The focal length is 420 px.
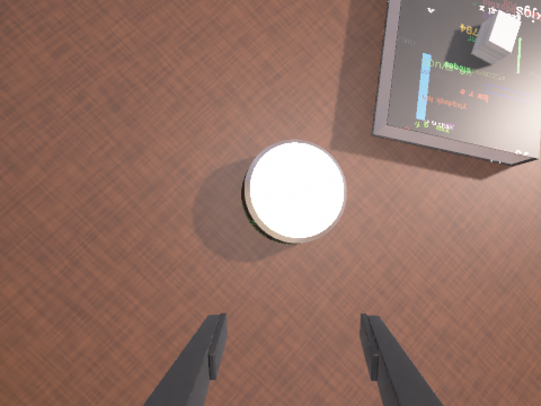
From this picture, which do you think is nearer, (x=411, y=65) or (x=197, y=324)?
(x=197, y=324)

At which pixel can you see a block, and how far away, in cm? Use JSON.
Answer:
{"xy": [496, 37], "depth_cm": 35.7}

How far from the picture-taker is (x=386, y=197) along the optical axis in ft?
1.265

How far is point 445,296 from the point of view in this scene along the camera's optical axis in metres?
0.383

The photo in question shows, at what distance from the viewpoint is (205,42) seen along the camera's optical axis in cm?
37.6

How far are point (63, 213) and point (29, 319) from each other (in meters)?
0.083

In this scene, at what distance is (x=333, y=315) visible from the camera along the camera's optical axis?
0.364 meters

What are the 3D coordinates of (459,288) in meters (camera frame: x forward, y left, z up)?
(0.386, -0.177, -0.080)

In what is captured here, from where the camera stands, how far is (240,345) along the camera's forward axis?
348mm

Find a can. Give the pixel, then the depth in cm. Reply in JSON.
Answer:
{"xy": [293, 192], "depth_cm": 33.6}

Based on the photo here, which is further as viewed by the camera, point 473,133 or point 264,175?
point 473,133

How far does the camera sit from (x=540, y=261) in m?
0.404

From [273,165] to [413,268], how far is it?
6.44 inches

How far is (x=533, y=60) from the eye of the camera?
39.0 cm

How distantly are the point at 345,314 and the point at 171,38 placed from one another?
28.3 centimetres

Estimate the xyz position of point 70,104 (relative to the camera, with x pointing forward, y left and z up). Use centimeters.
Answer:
(35.1, 16.2, 8.0)

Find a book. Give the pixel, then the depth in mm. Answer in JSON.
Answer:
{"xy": [460, 84], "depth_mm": 374}

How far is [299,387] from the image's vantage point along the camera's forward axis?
352 mm

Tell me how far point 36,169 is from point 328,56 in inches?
10.55
